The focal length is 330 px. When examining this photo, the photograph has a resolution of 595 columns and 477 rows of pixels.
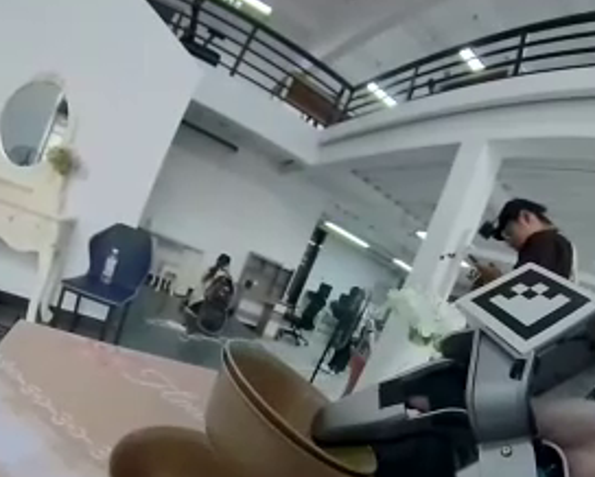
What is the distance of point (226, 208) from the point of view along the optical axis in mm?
4835

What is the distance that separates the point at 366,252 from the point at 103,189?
4.43 metres

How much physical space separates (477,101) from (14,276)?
135.34 inches

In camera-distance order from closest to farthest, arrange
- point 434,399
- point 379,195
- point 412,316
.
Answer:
point 434,399 → point 412,316 → point 379,195

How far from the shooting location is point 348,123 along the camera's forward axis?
3.84m

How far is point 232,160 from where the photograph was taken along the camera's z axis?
4.84 m

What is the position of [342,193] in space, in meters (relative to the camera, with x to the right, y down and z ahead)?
(0.702, -0.713, 5.342)

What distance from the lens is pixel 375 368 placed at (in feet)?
7.10

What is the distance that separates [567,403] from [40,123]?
2629 mm

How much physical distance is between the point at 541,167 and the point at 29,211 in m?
3.65

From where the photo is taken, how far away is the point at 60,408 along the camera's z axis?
229 mm

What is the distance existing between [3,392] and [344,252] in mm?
5491

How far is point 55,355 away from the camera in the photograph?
31.4 cm

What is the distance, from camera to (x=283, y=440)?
132 mm

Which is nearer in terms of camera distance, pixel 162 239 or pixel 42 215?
pixel 42 215

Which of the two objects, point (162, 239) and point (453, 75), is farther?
point (162, 239)

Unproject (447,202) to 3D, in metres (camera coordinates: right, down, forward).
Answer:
(1.043, -0.280, 2.299)

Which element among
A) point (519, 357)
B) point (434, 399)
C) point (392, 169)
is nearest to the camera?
point (519, 357)

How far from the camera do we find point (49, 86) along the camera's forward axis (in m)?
1.85

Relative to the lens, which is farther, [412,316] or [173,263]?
[173,263]

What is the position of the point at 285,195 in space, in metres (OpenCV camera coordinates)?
(-0.182, -0.663, 5.232)

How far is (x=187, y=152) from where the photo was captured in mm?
4530

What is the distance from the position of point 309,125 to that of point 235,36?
5.009ft
